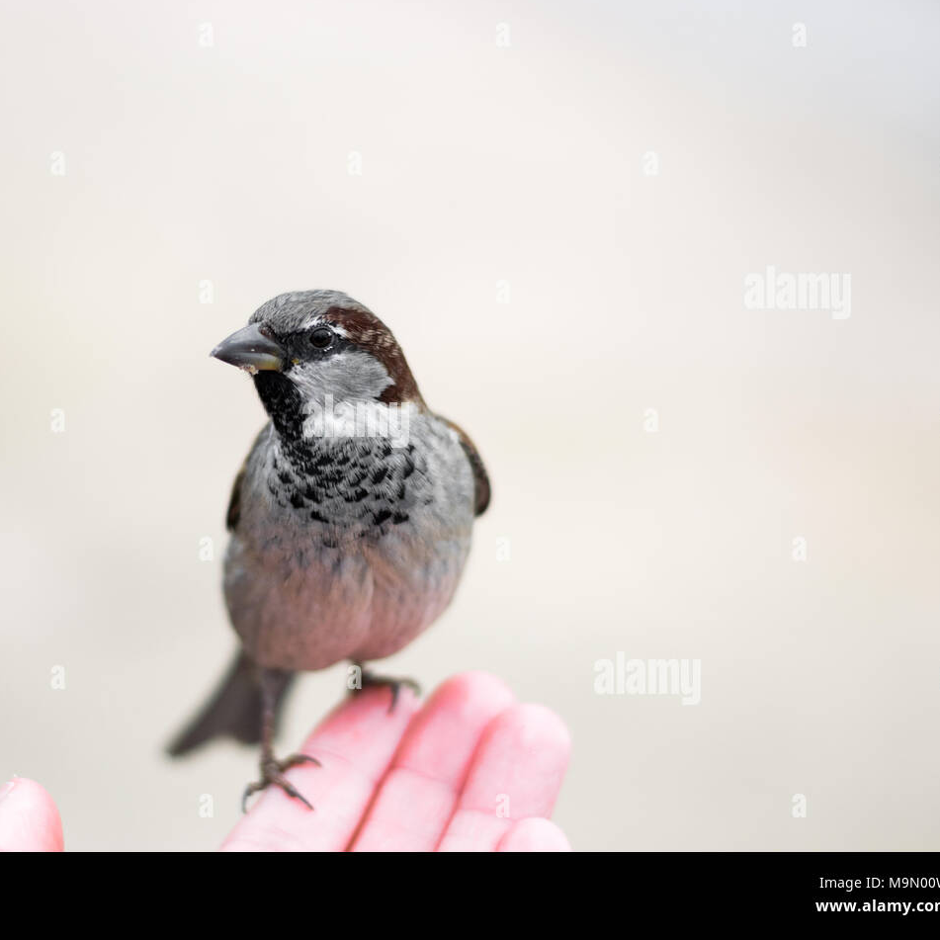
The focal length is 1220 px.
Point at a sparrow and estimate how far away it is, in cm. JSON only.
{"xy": [334, 515], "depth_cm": 20.9}
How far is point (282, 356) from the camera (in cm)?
19.7
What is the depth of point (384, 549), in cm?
21.1
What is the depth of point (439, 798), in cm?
24.4
